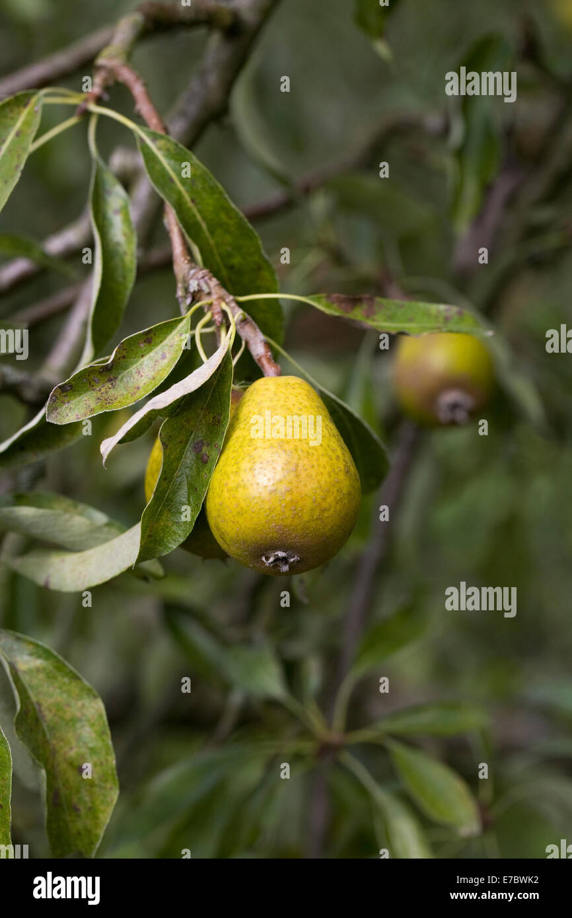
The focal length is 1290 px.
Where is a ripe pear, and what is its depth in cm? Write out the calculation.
Location: (283, 481)
Edges: (283, 376), (283, 573)
Apparent span = 573 - 376 = 197 px
Physical span ≈ 7.8 cm
Distance = focal length * physical span / apparent span = 1290 * 7.8 / 197 = 51.1 cm
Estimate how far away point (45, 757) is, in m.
0.575
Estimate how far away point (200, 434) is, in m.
0.534
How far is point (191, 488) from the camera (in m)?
0.530
